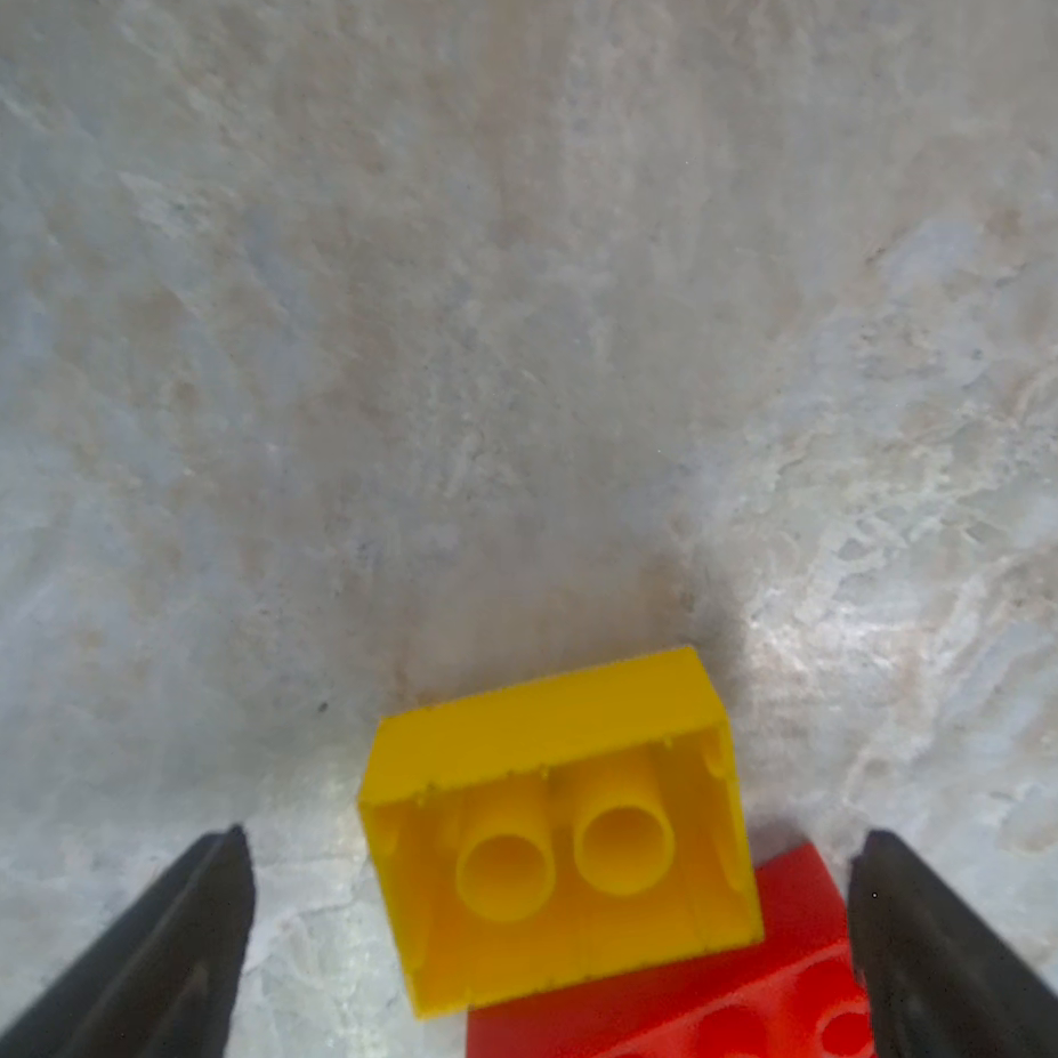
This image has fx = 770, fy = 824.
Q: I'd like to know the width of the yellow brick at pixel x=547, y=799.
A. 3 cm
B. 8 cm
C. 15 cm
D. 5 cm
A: D
